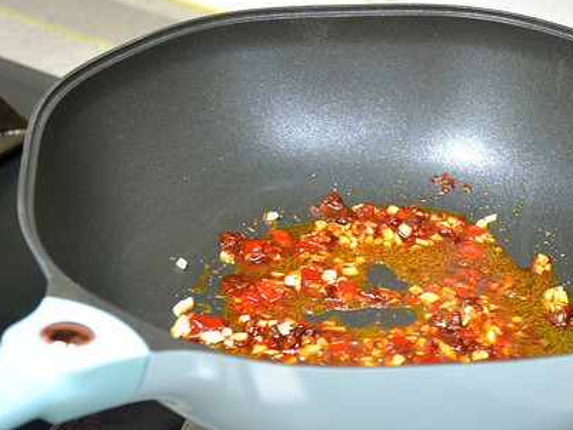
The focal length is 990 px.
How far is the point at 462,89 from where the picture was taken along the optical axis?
3.06 feet

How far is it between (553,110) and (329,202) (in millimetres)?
222

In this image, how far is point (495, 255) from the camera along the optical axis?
0.88 metres

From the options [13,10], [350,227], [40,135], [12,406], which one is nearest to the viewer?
[12,406]

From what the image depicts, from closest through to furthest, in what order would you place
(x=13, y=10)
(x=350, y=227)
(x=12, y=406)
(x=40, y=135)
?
(x=12, y=406) < (x=40, y=135) < (x=350, y=227) < (x=13, y=10)

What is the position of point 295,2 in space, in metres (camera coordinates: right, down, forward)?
(0.01, -0.26, 1.19)

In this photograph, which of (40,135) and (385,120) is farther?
(385,120)

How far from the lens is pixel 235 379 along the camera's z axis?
492 millimetres

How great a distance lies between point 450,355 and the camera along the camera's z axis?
2.44 ft

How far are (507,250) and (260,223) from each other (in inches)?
9.0

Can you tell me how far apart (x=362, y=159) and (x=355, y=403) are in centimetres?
50

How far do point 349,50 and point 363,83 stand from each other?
0.04 meters

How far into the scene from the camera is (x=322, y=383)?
1.56ft

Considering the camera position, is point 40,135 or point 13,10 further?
point 13,10

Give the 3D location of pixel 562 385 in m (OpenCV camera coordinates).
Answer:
(0.14, 0.09, 0.49)

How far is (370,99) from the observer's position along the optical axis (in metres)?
0.95

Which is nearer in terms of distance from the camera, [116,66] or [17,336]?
[17,336]

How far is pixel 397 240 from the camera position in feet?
2.91

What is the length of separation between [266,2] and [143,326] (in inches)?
31.0

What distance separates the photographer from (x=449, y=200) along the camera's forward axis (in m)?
0.94

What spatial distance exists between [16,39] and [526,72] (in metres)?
0.74

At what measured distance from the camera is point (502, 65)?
91 centimetres

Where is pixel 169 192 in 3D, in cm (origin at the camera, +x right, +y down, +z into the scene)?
(-11, -2, 90)
